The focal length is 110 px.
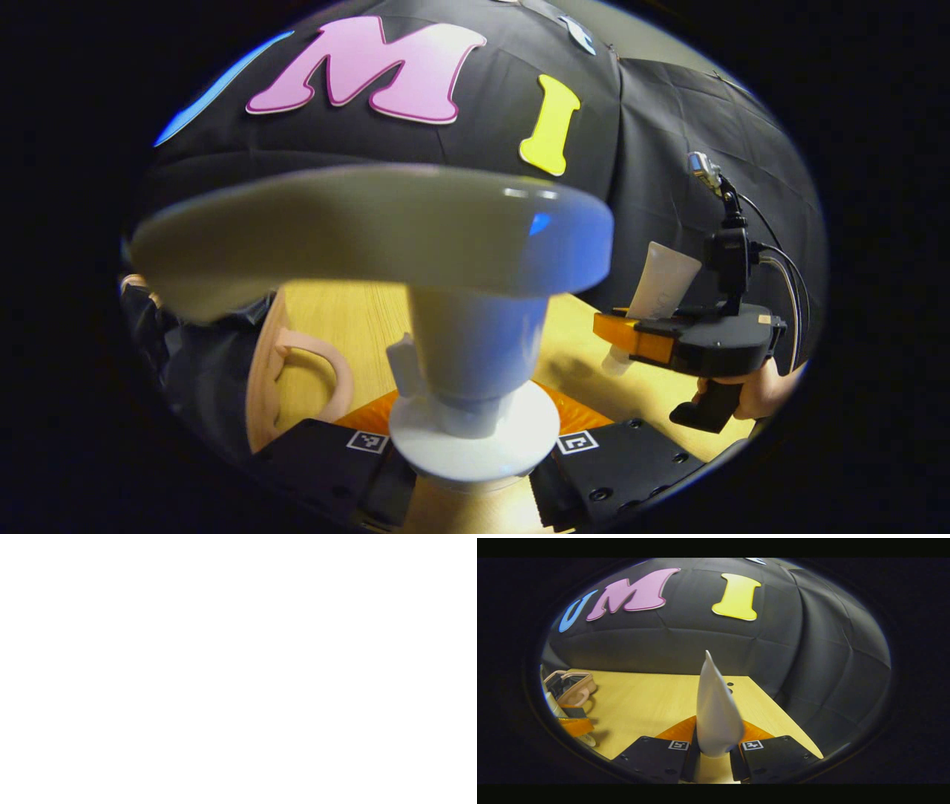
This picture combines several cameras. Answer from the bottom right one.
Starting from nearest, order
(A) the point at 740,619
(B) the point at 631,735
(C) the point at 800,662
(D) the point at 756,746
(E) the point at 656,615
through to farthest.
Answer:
1. (D) the point at 756,746
2. (B) the point at 631,735
3. (E) the point at 656,615
4. (A) the point at 740,619
5. (C) the point at 800,662

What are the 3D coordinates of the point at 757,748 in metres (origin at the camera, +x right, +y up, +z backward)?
(0.032, -0.057, -0.060)

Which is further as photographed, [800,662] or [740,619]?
[800,662]

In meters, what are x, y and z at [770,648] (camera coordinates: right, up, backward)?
(0.243, 0.153, -0.412)

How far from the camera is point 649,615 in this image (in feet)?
0.84

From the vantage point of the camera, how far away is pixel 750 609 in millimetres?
297

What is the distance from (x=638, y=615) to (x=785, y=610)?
1.919 feet

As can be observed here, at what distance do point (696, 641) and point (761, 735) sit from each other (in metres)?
0.35

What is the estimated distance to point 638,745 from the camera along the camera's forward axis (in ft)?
0.17

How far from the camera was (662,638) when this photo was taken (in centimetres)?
32.1

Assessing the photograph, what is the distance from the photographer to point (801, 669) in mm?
450

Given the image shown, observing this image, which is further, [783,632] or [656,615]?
[783,632]

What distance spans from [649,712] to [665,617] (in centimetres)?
32.4

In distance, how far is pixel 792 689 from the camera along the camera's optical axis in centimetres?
50.3

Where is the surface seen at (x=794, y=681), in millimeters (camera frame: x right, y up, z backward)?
(446, -5, -488)

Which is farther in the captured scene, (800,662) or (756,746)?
(800,662)

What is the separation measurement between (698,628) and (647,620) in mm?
189

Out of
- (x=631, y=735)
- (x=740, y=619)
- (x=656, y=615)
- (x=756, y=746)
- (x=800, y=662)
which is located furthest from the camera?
(x=800, y=662)

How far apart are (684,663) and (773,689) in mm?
509

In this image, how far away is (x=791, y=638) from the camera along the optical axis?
390 mm

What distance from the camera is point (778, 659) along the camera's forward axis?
456mm

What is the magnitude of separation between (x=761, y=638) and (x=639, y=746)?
474mm

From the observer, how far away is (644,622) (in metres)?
0.27
